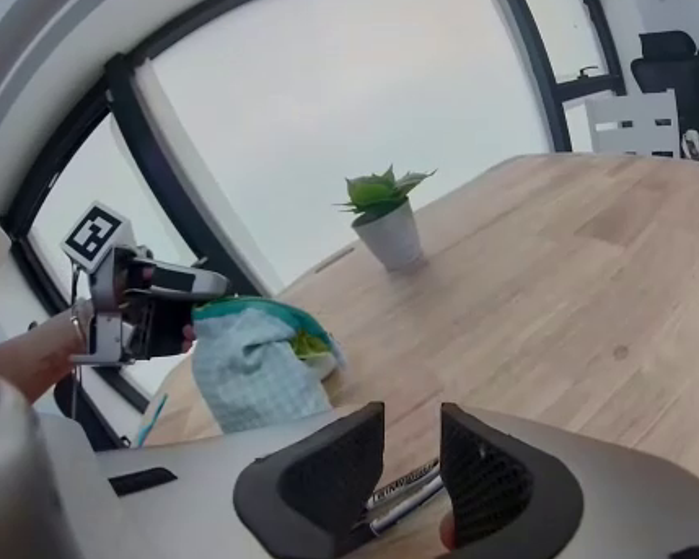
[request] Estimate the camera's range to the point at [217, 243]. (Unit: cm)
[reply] 85.8 cm.
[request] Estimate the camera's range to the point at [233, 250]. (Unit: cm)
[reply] 91.2 cm.
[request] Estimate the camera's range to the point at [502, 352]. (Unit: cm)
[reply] 18.1 cm.
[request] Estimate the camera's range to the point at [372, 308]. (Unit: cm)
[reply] 36.4 cm.
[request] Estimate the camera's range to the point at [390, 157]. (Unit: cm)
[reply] 92.7 cm.
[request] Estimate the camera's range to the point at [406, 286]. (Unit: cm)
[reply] 36.2 cm.
